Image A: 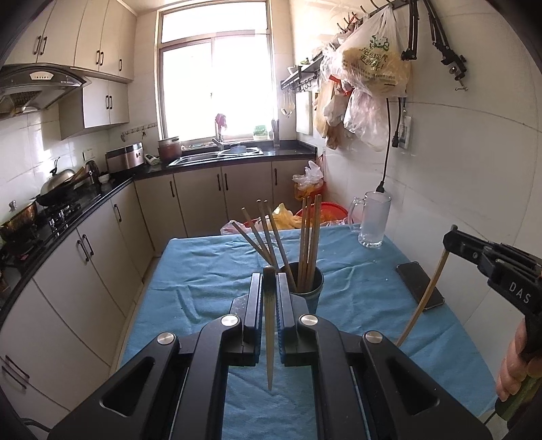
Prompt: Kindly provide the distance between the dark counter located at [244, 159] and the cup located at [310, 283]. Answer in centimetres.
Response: 124.3 centimeters

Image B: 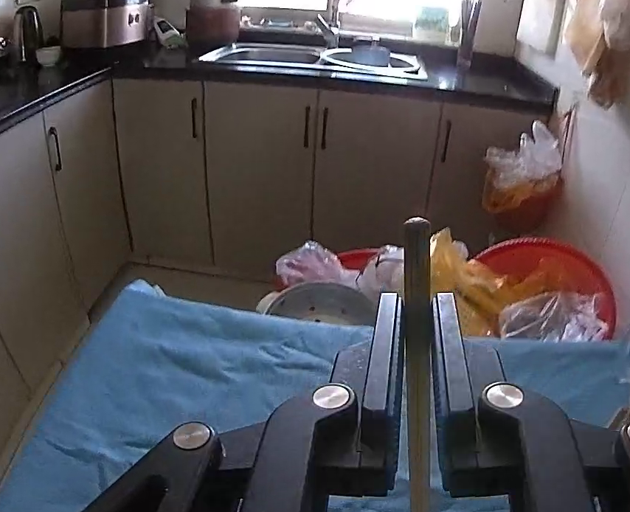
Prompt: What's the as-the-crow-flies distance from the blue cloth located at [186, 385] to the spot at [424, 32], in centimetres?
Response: 167.0 centimeters

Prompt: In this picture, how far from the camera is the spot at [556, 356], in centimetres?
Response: 46.2 centimeters

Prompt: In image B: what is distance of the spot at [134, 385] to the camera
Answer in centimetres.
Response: 42.1 centimeters

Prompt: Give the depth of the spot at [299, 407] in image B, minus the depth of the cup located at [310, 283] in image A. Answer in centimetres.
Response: -27.5 centimeters

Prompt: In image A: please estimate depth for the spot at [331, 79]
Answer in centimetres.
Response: 72.5 centimeters

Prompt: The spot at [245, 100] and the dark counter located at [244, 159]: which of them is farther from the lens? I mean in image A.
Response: The spot at [245, 100]

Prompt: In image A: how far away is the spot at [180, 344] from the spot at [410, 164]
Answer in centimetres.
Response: 76.4 centimeters

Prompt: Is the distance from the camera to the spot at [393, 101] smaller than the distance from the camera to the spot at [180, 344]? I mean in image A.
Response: No

